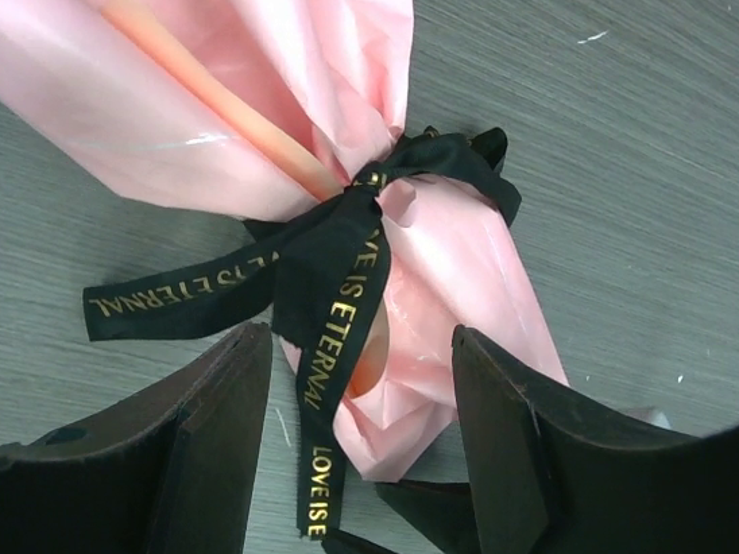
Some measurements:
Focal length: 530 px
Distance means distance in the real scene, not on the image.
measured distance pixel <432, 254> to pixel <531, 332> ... 7 centimetres
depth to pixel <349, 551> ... 25 centimetres
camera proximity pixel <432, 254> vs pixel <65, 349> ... Pixel <432, 254>
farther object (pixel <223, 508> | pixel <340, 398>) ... Pixel <340, 398>
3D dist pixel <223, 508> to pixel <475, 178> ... 18 centimetres
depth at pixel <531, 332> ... 25 centimetres
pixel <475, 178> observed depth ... 23 centimetres
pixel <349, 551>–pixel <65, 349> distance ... 17 centimetres
